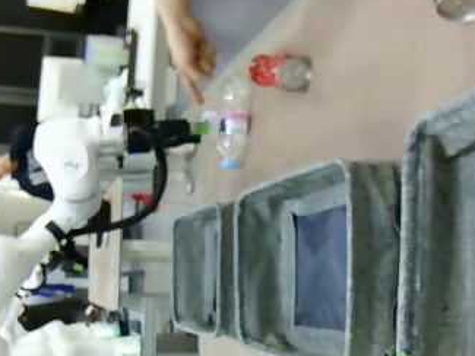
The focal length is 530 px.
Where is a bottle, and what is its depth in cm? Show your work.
Position in the image: (237, 92)
Endpoints: (230, 169), (238, 77)
Size in the image = sqrt((238 - 230)**2 + (169 - 77)**2) = 92 px
Physical size ~ 17.0 cm
Depth = focal length * physical size / size in the image = 530 * 17.0 / 92 = 97.9 cm
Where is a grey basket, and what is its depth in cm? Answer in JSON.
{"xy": [360, 187], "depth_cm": 51.2}
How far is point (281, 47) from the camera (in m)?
0.840
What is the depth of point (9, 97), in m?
5.531
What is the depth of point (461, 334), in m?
0.426
